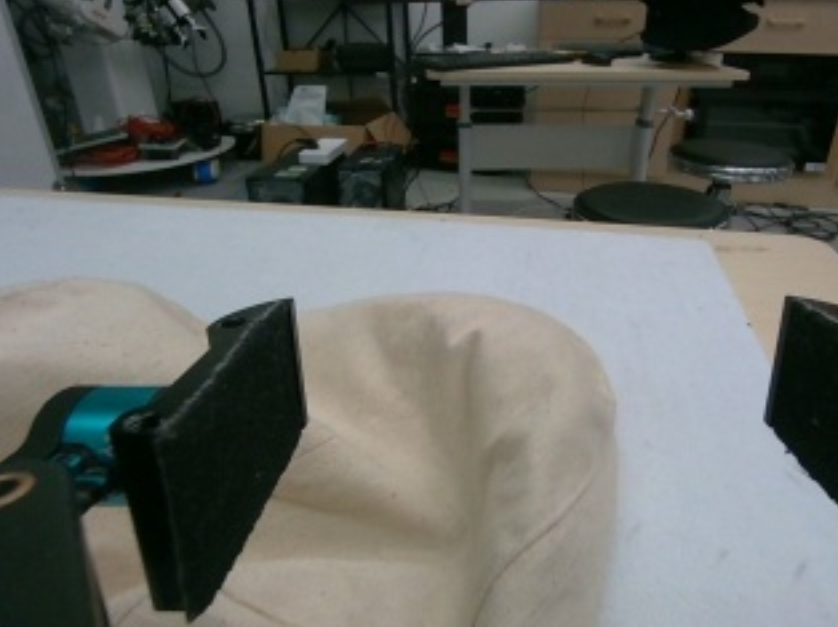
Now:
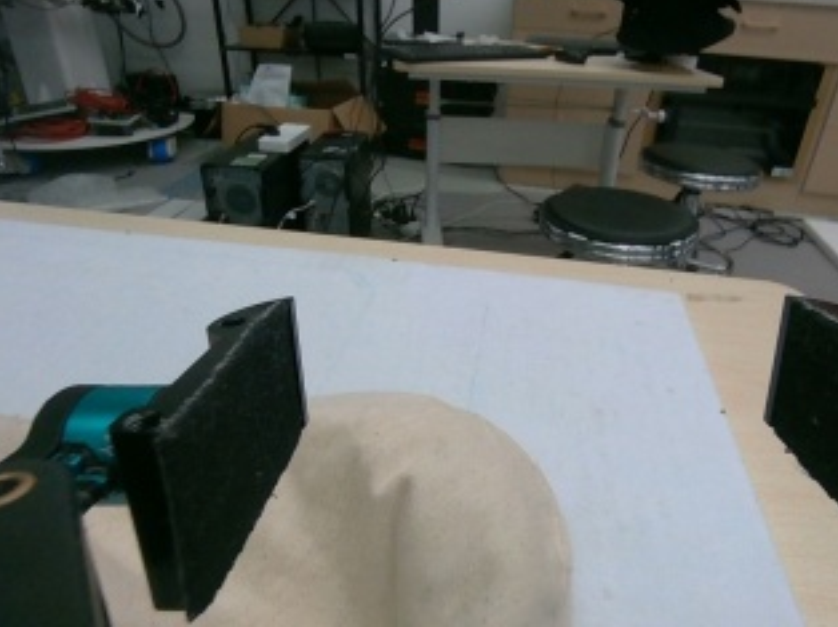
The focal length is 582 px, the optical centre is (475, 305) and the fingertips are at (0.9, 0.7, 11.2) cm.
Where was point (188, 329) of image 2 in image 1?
[239, 290]
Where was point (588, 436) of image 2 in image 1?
[626, 341]
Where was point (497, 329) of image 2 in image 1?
[540, 268]
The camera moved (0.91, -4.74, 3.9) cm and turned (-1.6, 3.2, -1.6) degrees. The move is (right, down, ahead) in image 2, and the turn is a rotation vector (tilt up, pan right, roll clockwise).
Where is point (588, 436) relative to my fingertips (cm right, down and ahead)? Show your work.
Match in image 1: (626, 341)
Lens distortion: small
Without the rotation = (626, 341) rotated by (1.6, -3.2, 1.6) degrees = (591, 328)
Shift in y = 328 − 436 = -108 px
Pixels from centre = 328 − 305 = 23 px
Depth = (focal length × move down − pixels from centre × move ahead) ÷ shift = (582 × (-4.74) − 23 × 3.9) ÷ (-108) = (-2758.68 − 89.7) ÷ (-108) = -2848.38 ÷ (-108) = 26.4 cm
Right of the camera = (x − centre x) × depth ÷ focal length = (588 − 475) × 26.4 ÷ 582 = 5.1 cm
Down from the camera = (y − centre y) × depth ÷ focal length = (436 − 305) × 26.4 ÷ 582 = 5.9 cm
Offset = (right, down, depth) − fingertips = (5.1, 5.9, 26.4) − (0.9, 0.7, 11.2) = (4.2, 5.2, 15.2) cm
Between the fingers? no
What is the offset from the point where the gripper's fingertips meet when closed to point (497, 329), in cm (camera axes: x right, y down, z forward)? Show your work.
Match in image 1: (540, 268)
Lens distortion: small
Without the rotation = (540, 268) rotated by (1.6, -3.2, 1.6) degrees = (509, 253)
Shift in y = 253 − 329 = -76 px
Pixels from centre = 253 − 305 = -52 px
Depth = (focal length × move down − pixels from centre × move ahead) ÷ shift = (582 × (-4.74) − (-52) × 3.9) ÷ (-76) = (-2758.68 − (-202.8)) ÷ (-76) = -2555.88 ÷ (-76) = 33.6 cm
Right of the camera = (x − centre x) × depth ÷ focal length = (497 − 475) × 33.6 ÷ 582 = 1.3 cm
Down from the camera = (y − centre y) × depth ÷ focal length = (329 − 305) × 33.6 ÷ 582 = 1.4 cm
Offset = (right, down, depth) − fingertips = (1.3, 1.4, 33.6) − (0.9, 0.7, 11.2) = (0.4, 0.7, 22.4) cm
Between the fingers? no
